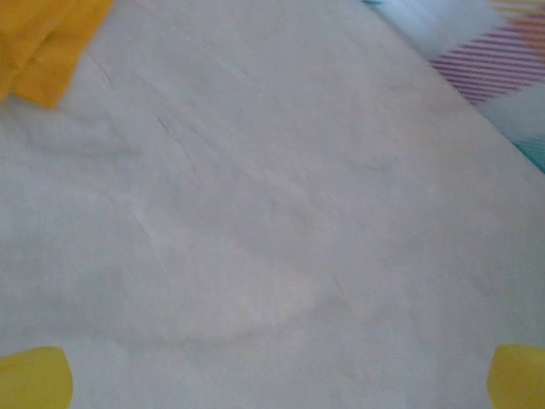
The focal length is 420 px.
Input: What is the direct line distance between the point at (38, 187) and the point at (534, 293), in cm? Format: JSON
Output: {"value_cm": 53.5}
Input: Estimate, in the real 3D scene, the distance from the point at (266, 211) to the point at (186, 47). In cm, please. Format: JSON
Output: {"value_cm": 13.2}
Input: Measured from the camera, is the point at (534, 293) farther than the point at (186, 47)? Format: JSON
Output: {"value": true}
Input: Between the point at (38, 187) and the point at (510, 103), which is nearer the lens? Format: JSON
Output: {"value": "point at (38, 187)"}
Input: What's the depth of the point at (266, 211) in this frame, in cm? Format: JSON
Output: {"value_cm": 31.9}
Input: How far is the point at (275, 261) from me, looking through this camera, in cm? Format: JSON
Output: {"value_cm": 31.9}
